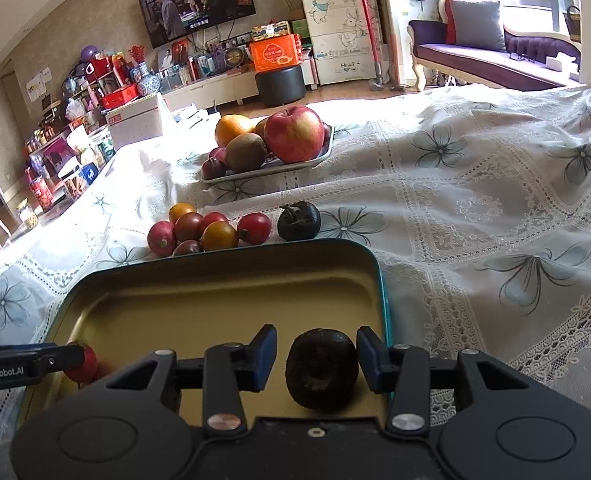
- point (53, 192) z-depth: 1136 mm
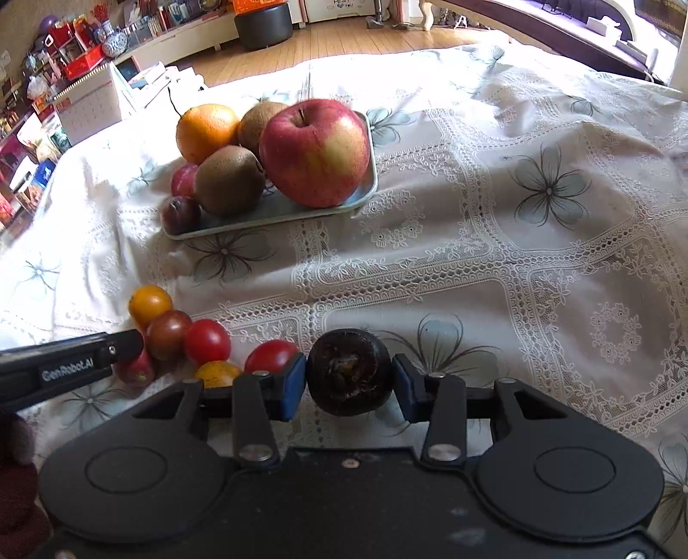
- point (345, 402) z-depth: 123 mm
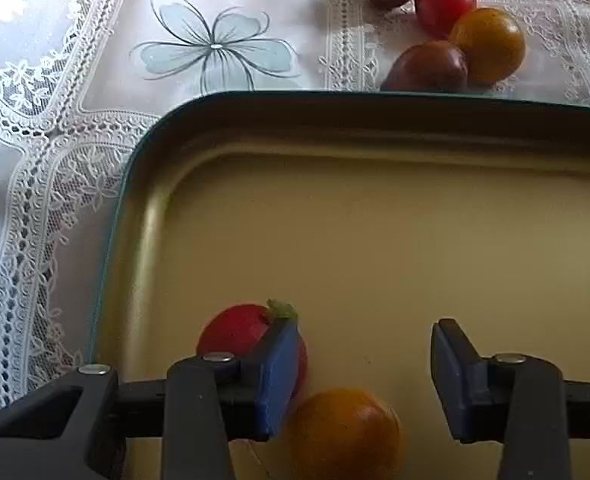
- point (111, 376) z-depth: 98 mm
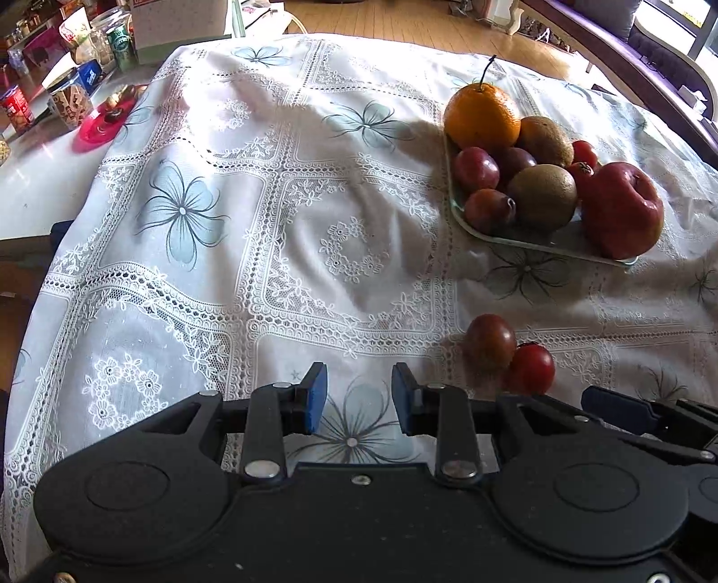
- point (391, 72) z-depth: 312 mm
